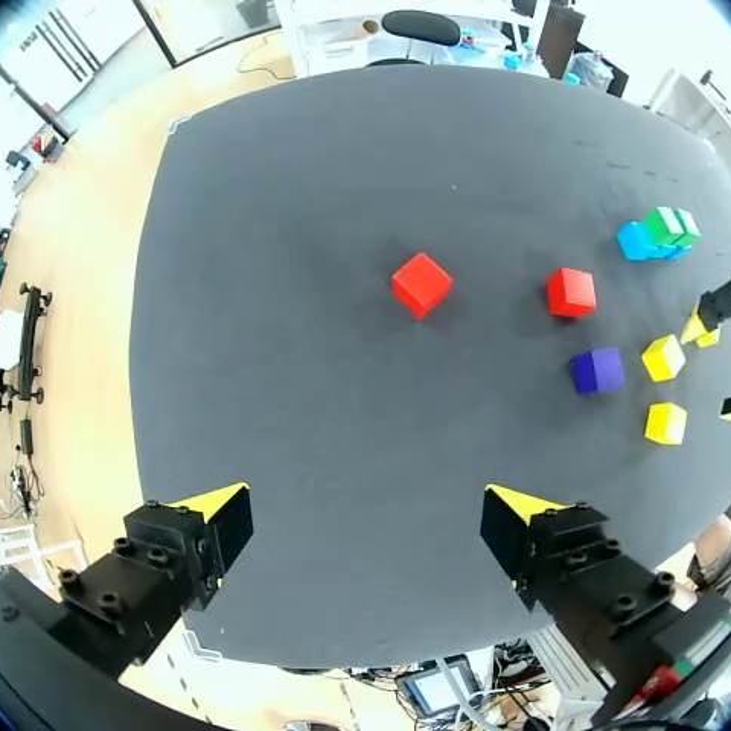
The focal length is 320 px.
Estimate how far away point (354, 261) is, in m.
0.24
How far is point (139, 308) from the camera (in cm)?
25.7
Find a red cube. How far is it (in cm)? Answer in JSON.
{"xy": [419, 282], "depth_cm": 20.9}
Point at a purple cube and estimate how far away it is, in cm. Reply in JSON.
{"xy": [599, 372], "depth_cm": 18.9}
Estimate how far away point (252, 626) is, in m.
0.21
